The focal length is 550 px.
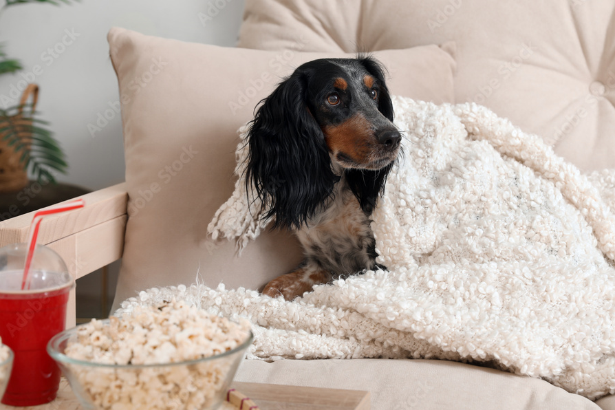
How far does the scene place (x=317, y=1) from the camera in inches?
67.8

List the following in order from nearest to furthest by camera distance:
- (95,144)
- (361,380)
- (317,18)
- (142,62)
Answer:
(361,380)
(142,62)
(317,18)
(95,144)

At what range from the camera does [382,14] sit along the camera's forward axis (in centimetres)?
170

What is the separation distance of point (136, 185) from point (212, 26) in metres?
0.99

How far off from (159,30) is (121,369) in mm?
1842

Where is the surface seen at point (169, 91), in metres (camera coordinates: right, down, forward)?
(-0.35, -0.28, 1.38)

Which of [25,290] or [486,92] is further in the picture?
[486,92]

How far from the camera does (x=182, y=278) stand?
133cm

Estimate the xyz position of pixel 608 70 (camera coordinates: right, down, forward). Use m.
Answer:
(0.91, -0.41, 1.66)

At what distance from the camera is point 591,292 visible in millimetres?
1022

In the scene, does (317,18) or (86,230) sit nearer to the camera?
(86,230)

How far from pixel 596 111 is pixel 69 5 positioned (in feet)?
6.35

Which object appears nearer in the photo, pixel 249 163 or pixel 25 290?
pixel 25 290

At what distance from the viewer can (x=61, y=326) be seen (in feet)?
2.21

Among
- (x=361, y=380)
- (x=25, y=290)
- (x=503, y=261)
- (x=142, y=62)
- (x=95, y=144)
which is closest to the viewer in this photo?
(x=25, y=290)

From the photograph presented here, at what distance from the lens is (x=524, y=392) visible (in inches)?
34.0

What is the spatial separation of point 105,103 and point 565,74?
1.67m

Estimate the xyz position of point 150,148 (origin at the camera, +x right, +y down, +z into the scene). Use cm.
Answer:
(-39, -14, 137)

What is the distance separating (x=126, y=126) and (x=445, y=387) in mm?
1033

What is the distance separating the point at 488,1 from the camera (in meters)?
1.64

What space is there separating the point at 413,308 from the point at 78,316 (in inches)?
69.8

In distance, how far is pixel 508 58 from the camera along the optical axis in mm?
1614

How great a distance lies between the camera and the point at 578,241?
1211mm
